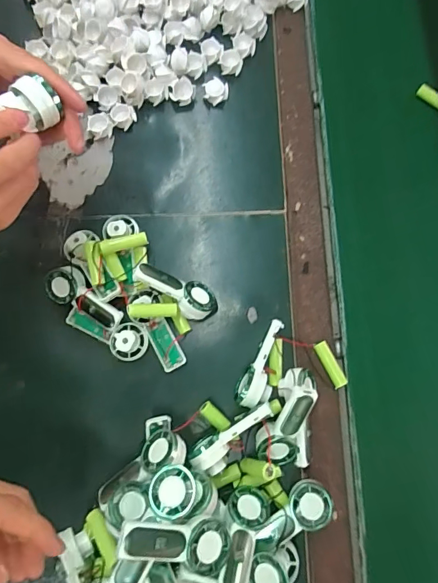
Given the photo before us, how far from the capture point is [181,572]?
1.200ft

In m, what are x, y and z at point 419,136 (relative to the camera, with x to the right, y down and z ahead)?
(0.286, -0.222, 0.559)

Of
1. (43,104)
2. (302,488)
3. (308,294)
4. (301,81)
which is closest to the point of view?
(43,104)

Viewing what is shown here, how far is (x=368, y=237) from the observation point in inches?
23.55

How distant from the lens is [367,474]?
610mm

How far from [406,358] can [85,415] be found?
0.46m

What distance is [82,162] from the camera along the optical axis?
1.702 feet

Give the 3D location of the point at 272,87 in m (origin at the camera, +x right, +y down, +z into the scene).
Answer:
(0.071, -0.270, 0.517)

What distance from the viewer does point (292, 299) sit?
469 millimetres

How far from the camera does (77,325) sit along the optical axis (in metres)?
0.47

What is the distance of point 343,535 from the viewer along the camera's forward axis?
435mm

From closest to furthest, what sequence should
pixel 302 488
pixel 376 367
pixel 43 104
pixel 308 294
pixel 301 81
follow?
1. pixel 43 104
2. pixel 302 488
3. pixel 308 294
4. pixel 301 81
5. pixel 376 367

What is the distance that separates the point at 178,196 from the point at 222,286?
12.5cm

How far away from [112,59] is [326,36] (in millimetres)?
532

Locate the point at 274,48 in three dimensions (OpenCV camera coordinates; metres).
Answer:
(0.075, -0.333, 0.529)

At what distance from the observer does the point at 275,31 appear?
0.53 m

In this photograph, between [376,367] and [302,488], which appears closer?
[302,488]

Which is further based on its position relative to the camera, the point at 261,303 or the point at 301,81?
the point at 301,81

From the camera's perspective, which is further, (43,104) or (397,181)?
(397,181)

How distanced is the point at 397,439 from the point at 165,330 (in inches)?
15.75

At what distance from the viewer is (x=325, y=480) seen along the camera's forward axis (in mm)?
440

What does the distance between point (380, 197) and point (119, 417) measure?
45.4 centimetres

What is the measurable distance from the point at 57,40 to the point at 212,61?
0.20 meters
